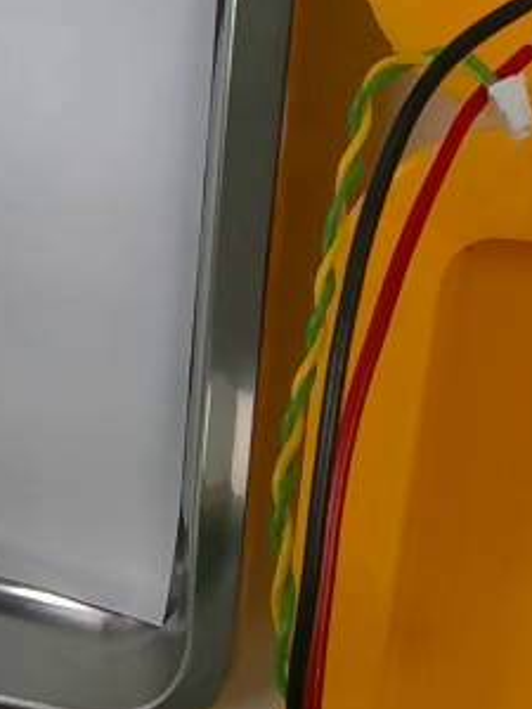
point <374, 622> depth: 15.1 centimeters.
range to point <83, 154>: 20.3 centimeters.
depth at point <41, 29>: 19.7 centimeters.
